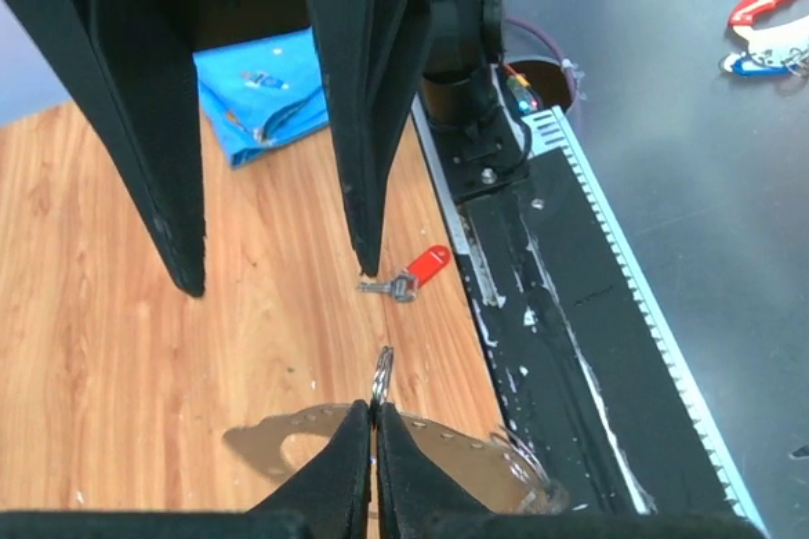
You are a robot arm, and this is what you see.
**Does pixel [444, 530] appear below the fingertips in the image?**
Yes.

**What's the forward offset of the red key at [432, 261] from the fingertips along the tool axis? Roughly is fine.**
29 centimetres.

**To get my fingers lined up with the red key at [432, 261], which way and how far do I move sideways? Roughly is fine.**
4 centimetres to the right.

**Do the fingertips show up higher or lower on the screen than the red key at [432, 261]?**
Lower.

